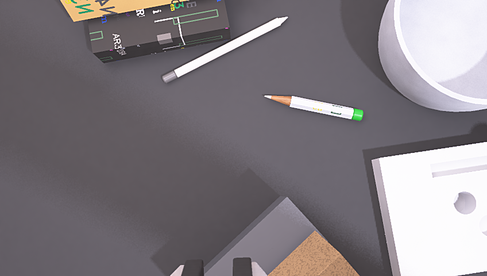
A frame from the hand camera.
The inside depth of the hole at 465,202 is 19 mm.
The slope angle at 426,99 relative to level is 85°.
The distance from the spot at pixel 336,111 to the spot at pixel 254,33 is 104 mm.
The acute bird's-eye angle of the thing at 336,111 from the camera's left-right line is 12°.
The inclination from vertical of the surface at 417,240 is 90°.
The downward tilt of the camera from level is 83°.
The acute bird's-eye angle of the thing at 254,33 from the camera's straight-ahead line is 64°.
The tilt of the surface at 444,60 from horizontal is 0°.
